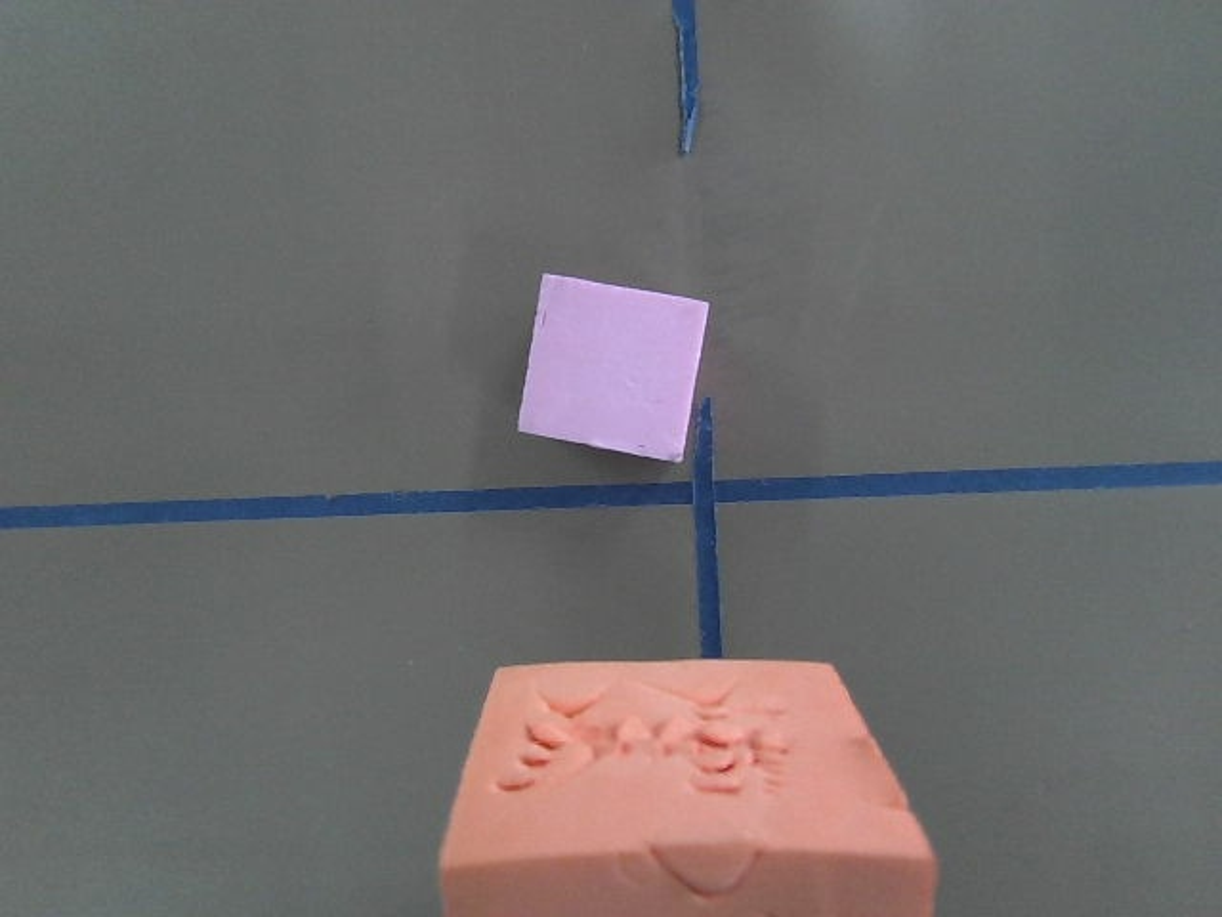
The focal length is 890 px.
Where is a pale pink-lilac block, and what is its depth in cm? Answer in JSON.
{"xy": [613, 367], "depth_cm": 32.9}
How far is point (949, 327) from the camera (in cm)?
37.8
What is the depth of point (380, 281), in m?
0.390
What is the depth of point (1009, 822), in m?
0.385
